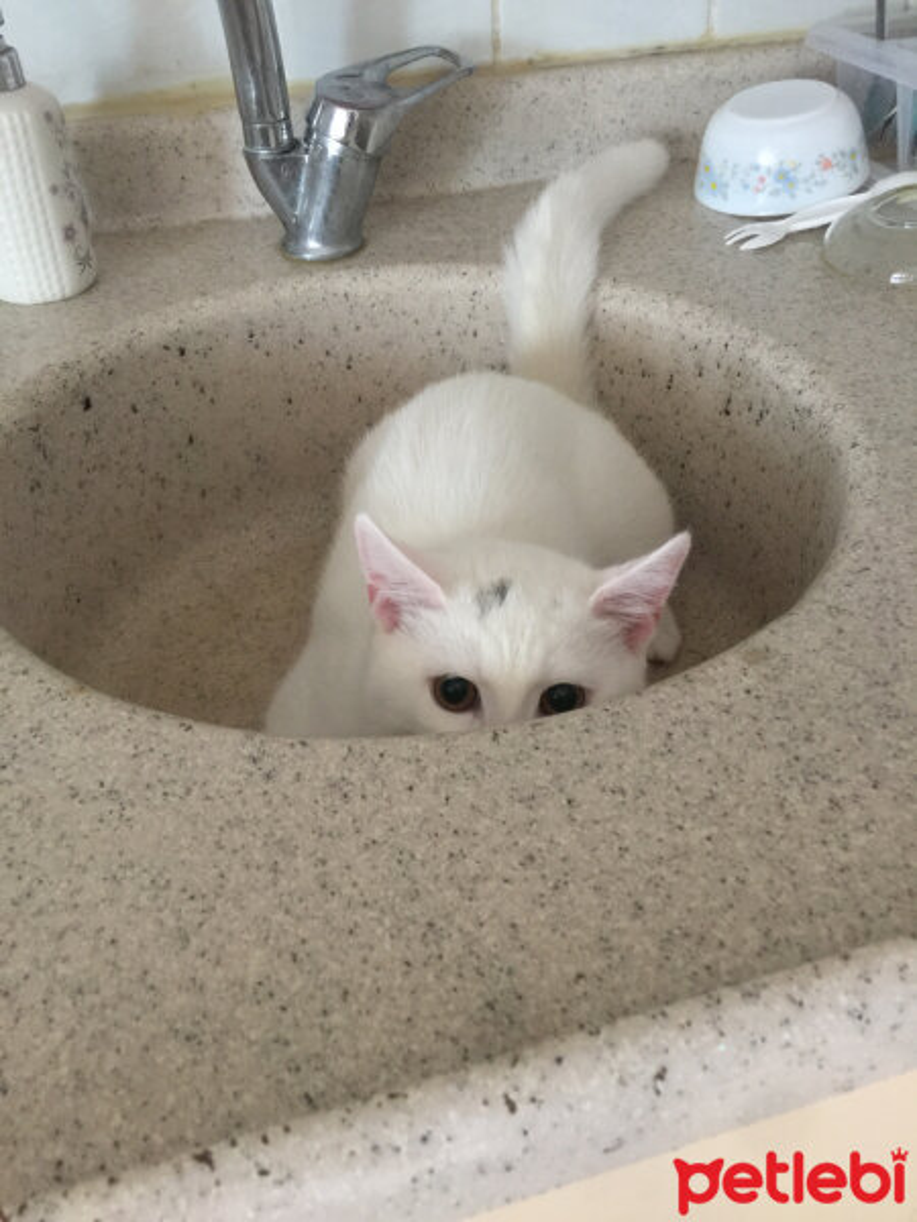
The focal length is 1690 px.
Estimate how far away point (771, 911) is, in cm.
65.0
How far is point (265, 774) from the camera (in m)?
0.699
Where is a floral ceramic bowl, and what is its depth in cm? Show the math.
Position in the image: (781, 149)
Edges: (695, 178), (860, 127)
Size in pixels = √((860 − 695)² + (178 − 127)²) = 173 px
Real size ≈ 10.2 cm
Distance = focal length × real size / size in pixels = 1690 × 10.2 / 173 = 99.6 cm
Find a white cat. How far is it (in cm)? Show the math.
Position in the image: (498, 520)
Edges: (412, 732), (644, 141)
Size in pixels = √((644 − 412)² + (732 − 141)²) = 635 px
Real size ≈ 35.9 cm
Distance = focal length × real size / size in pixels = 1690 × 35.9 / 635 = 95.5 cm
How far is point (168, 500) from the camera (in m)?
1.018
